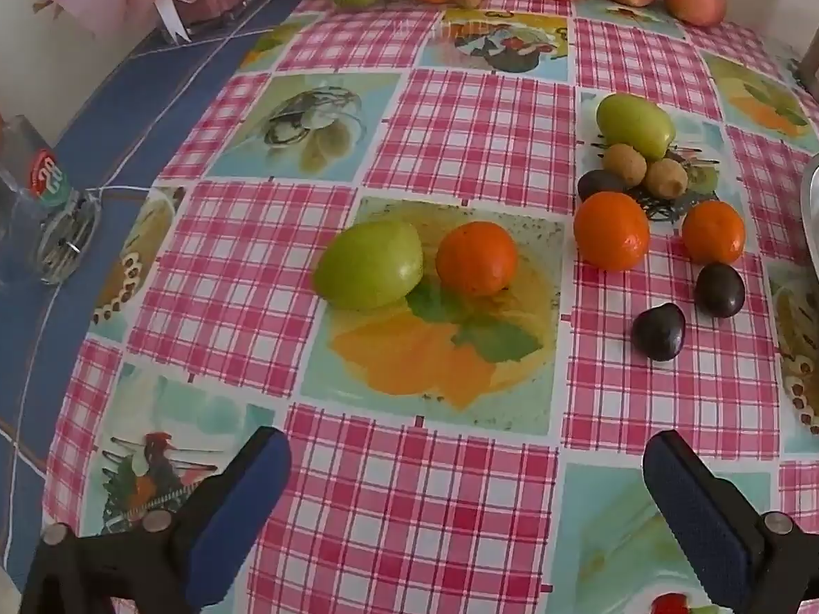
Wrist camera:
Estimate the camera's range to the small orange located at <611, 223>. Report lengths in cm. 18.6 cm.
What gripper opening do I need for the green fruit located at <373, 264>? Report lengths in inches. Close to 2.0 in.
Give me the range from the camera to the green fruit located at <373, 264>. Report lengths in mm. About 181 mm from the camera.
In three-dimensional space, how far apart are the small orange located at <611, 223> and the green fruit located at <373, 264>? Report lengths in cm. Looks like 11.0 cm.
